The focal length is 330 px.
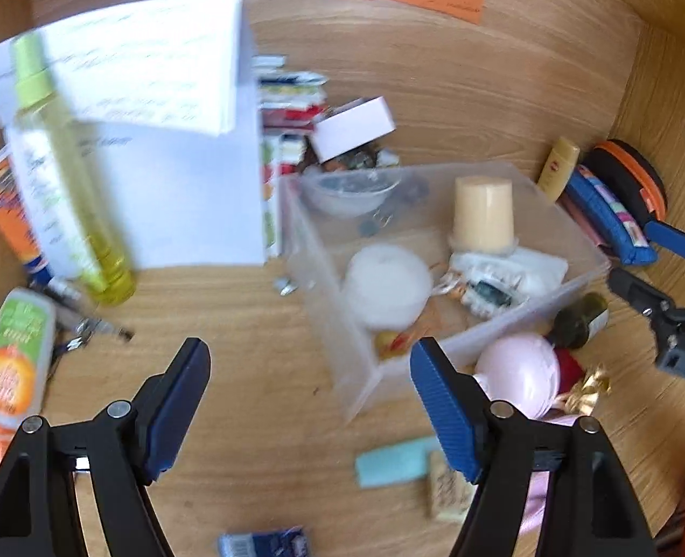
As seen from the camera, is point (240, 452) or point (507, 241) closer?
point (240, 452)

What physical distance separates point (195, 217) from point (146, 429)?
0.201 metres

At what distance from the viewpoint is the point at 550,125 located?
36.5cm

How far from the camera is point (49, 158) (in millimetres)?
125

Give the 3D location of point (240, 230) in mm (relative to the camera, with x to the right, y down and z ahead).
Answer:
(-80, -37, 250)

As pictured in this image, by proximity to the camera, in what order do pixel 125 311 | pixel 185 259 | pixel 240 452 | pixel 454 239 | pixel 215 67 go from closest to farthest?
pixel 215 67 < pixel 240 452 < pixel 125 311 < pixel 185 259 < pixel 454 239

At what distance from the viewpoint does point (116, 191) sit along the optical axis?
0.199 meters

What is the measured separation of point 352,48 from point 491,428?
1.070 feet

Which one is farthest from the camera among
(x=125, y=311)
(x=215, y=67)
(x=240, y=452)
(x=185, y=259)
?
(x=185, y=259)

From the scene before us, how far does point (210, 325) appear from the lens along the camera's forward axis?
231mm

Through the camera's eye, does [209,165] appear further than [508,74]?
No

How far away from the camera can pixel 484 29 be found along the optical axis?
0.260m

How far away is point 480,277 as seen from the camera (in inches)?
9.86

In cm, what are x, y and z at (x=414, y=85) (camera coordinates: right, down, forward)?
(8.2, -20.4, 30.6)

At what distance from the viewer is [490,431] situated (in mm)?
71

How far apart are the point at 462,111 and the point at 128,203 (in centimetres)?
36.2

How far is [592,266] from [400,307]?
197 millimetres

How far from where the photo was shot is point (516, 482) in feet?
0.168

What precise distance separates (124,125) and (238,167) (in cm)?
8.7

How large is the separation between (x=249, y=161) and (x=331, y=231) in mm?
113

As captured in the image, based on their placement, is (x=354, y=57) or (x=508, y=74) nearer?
(x=354, y=57)

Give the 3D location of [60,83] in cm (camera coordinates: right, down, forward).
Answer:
(-16.0, -11.1, 11.2)

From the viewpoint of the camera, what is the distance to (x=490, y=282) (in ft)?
0.814
